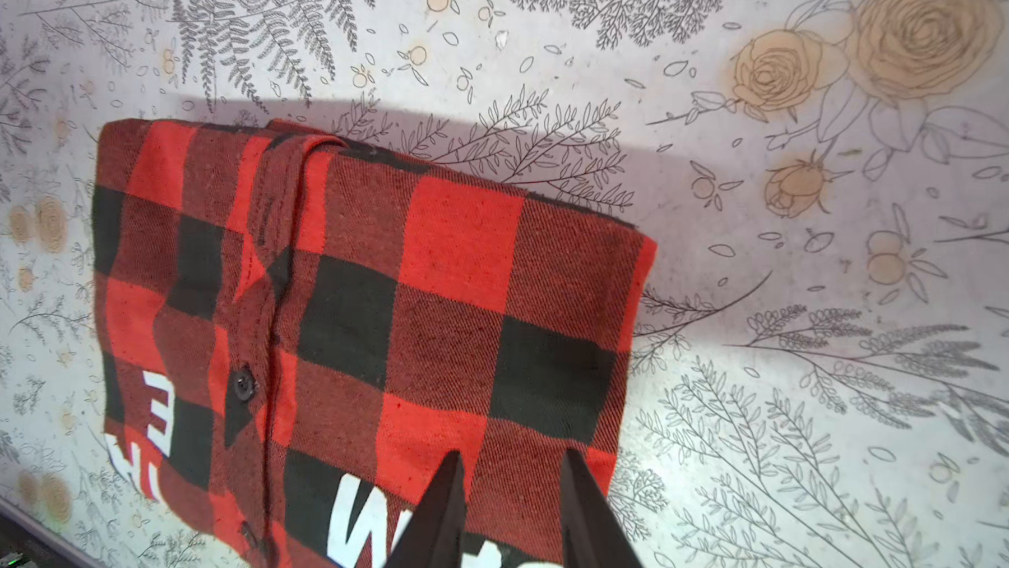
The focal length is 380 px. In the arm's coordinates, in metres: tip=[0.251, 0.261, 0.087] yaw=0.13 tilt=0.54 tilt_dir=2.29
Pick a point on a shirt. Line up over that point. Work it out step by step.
Shirt: at (358, 293)
Where the gripper would land: (541, 414)
Offset right in the picture: about -0.072 m
Offset up in the picture: about 0.037 m
Picture right, in the arm's axes = (cos(yaw), sin(yaw)) = (cos(0.13), sin(0.13)) = (0.992, 0.130)
Picture up, in the arm's axes = (-sin(yaw), cos(yaw)) = (-0.130, 0.992)
Move = offset right * picture right + offset up * picture up = -0.072 * (0.992, 0.130) + 0.037 * (-0.130, 0.992) = (-0.076, 0.027) m
New position = tip + move = (0.251, 0.261) + (-0.076, 0.027) = (0.175, 0.288) m
Distance to move = sqrt((-0.076)^2 + 0.027^2) = 0.081 m
Already lined up (within 0.02 m)? 0.081 >= 0.02, so no
